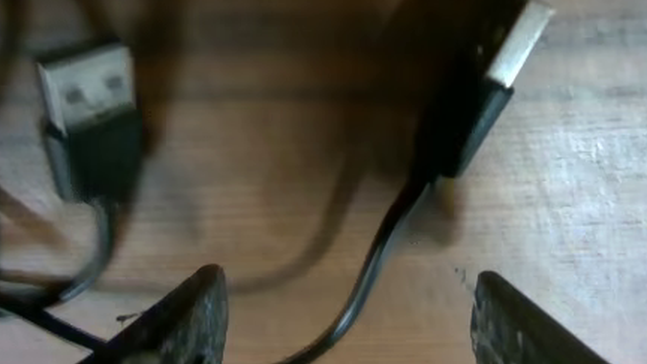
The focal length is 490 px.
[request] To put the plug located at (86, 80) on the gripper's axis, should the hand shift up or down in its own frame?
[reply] up
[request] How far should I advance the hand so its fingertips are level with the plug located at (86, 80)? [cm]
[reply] 0.6 centimeters
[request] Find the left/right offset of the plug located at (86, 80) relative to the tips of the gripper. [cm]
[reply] 4.6 centimeters left
